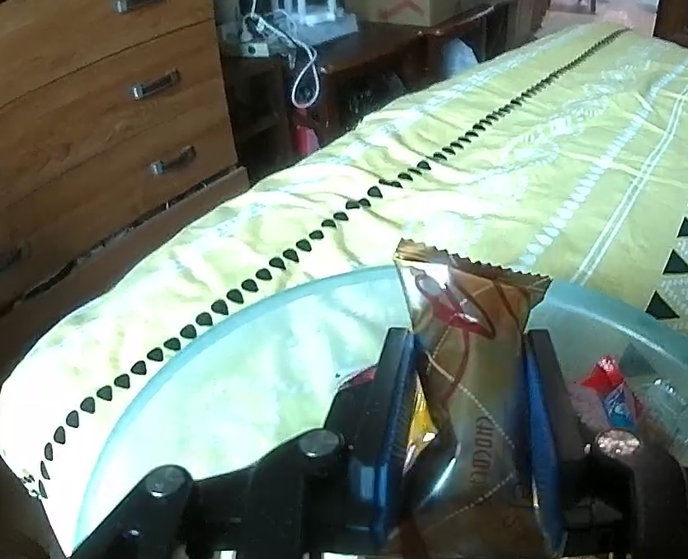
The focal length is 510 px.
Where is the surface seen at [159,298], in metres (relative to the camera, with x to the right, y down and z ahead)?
(-0.171, 0.020, 0.445)

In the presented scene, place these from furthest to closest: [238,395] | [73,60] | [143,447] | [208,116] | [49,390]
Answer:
[208,116] → [73,60] → [49,390] → [238,395] → [143,447]

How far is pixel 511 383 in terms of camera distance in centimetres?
9.6

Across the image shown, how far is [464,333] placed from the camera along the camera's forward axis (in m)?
0.105

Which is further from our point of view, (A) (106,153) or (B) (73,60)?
(A) (106,153)

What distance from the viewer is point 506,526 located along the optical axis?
7.8 cm

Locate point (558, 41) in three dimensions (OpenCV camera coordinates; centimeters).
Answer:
(42.7, -49.1, 89.0)

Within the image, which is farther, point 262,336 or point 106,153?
point 106,153

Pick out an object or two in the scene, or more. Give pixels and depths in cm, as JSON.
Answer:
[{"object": "wooden dresser", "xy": [56, 98], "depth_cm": 79.3}, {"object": "yellow patterned sheet", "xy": [592, 164], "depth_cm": 55.8}]

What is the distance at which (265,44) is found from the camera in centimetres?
112.9

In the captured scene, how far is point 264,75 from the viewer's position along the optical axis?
1.220m

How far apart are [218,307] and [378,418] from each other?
1.202 ft

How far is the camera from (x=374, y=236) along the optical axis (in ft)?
1.605

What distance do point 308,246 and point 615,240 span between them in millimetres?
310

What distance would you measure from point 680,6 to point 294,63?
1.501 metres

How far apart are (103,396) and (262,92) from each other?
42.86 inches

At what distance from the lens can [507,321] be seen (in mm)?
108

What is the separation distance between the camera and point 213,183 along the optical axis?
1155 mm
